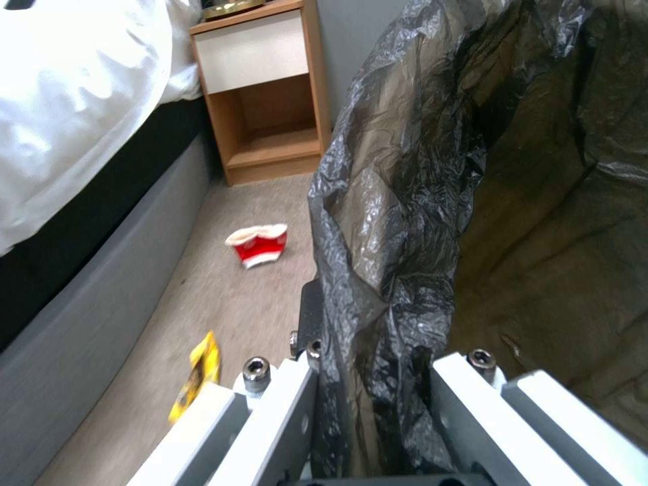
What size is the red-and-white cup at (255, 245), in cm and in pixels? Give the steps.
True size ≈ 13.5 cm
Edge pixels: (236, 251), (286, 236)
Apparent size = √((286 - 236)² + (251 - 236)²) = 52 px
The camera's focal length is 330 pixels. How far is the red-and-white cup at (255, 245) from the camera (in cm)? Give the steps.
Depth = focal length × true size / apparent size = 330 × 13.5 / 52 = 85.7 cm
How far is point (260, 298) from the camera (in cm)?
78.1
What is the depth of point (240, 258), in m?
0.88
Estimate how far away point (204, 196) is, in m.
1.11
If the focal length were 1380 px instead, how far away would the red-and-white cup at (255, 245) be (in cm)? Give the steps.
Depth = focal length × true size / apparent size = 1380 × 13.5 / 52 = 358.3 cm
